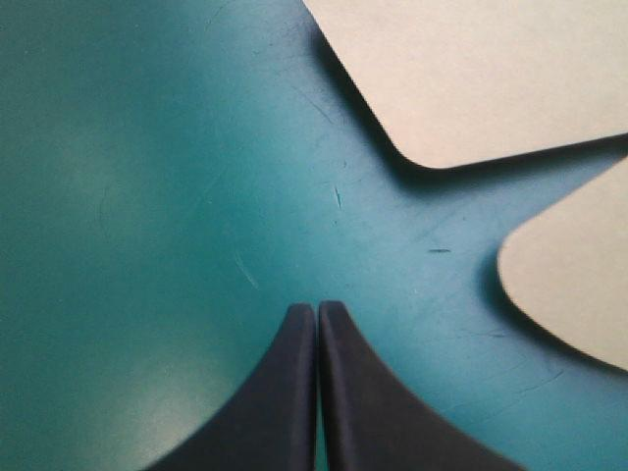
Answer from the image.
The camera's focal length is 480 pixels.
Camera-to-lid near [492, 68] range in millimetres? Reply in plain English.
234 millimeters from the camera.
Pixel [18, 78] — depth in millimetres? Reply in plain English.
267 millimeters from the camera.
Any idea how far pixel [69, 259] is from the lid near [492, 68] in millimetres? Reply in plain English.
I'd say 224 millimeters.
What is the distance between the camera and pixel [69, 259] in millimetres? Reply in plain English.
It's 237 millimeters away.
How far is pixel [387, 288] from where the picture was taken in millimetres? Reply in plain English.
It's roughly 216 millimeters from the lens.
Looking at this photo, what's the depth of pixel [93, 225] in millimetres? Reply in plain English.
240 millimeters from the camera.
